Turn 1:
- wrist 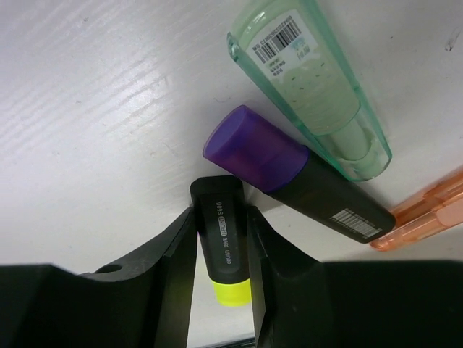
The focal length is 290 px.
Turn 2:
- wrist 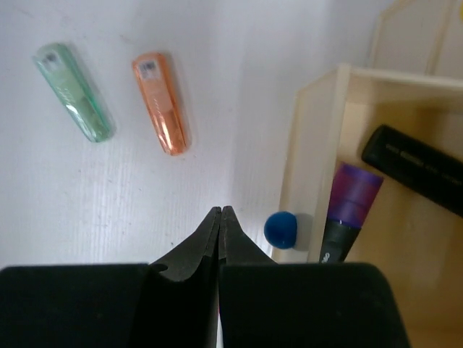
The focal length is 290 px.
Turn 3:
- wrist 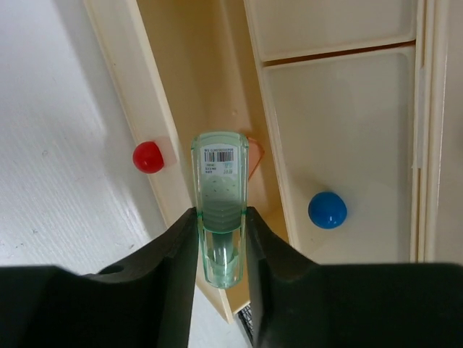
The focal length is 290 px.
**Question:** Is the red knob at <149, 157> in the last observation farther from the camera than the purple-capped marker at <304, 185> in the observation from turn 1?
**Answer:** Yes.

